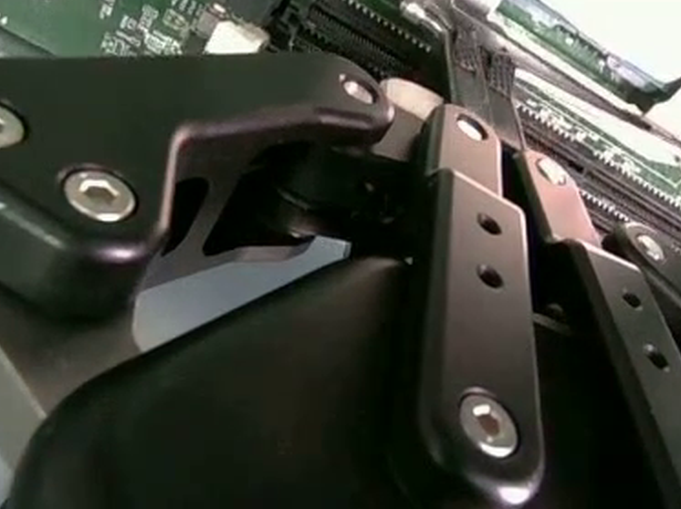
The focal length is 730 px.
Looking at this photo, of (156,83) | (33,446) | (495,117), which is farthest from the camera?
(495,117)

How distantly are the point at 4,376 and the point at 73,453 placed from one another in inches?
0.66

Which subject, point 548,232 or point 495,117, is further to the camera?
point 495,117

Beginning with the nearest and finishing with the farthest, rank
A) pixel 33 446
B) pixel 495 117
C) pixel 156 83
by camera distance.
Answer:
pixel 33 446
pixel 156 83
pixel 495 117

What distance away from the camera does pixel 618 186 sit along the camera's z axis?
16.1 centimetres

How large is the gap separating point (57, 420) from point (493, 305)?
4.8cm

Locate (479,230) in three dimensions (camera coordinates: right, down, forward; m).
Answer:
(0.019, -0.003, 0.096)

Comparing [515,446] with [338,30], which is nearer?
[515,446]

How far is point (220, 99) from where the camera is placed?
99 millimetres

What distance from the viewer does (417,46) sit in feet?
0.493

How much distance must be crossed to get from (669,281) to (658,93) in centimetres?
4.9

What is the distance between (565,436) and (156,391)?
46 millimetres

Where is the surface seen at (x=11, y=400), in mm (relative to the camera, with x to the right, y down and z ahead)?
(-31, 14, 72)

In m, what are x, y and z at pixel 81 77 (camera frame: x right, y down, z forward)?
(-0.031, -0.021, 0.090)

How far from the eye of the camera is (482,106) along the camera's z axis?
13.7 cm

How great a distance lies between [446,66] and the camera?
0.460 ft

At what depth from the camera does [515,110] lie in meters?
0.155

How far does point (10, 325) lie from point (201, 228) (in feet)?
0.114

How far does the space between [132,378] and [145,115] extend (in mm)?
36

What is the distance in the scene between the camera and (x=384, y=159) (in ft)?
0.386

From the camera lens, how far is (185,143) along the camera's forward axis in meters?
0.091

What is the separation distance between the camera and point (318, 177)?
11.6 centimetres

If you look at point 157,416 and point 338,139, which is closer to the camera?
point 157,416
